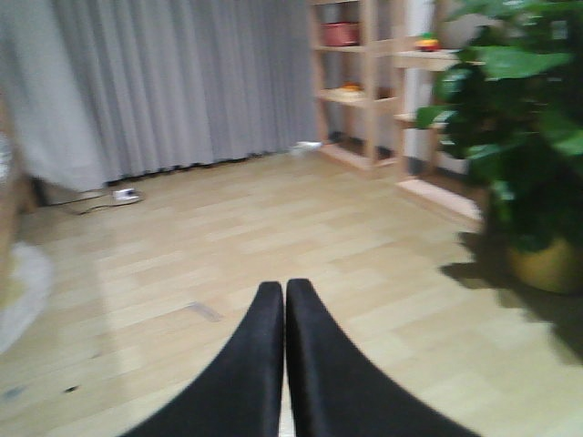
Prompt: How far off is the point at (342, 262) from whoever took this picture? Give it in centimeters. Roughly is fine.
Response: 193 cm

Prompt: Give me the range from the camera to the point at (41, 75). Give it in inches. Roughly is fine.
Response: 101 in

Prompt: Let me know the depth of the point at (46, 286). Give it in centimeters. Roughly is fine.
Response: 188 cm

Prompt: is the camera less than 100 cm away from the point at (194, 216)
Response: no

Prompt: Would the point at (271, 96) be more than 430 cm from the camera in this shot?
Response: no

